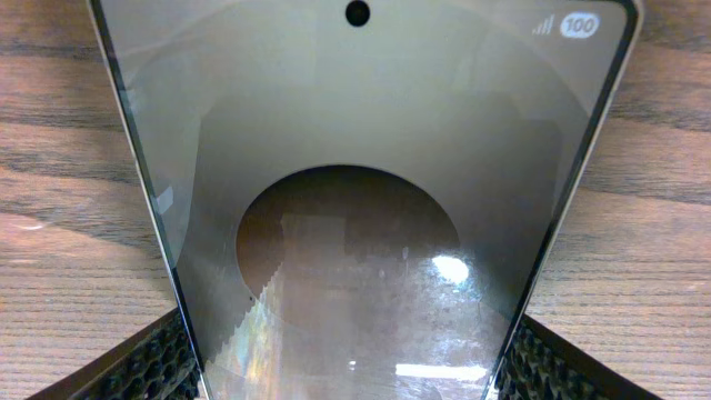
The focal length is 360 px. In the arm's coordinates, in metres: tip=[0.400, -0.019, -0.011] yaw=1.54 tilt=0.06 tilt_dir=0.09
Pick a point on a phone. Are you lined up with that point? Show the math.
Phone: at (361, 132)
Where the gripper would land: (354, 328)
Offset right in the picture ≈ 0.000 m
Offset up in the picture ≈ 0.055 m
Picture right, in the arm's axes = (cos(yaw), sin(yaw)) = (cos(1.54), sin(1.54)) = (0.031, 1.000)
Picture up, in the arm's axes = (-sin(yaw), cos(yaw)) = (-1.000, 0.031)
Move = offset right * picture right + offset up * picture up = 0.000 * (0.031, 1.000) + 0.055 * (-1.000, 0.031) = (-0.055, 0.002) m
New position = tip + move = (0.400, -0.019) + (-0.055, 0.002) = (0.345, -0.017) m
Length of the move = sqrt((-0.055)^2 + 0.002^2) = 0.055 m
Lined up (within 0.02 m)? 0.055 >= 0.02, so no
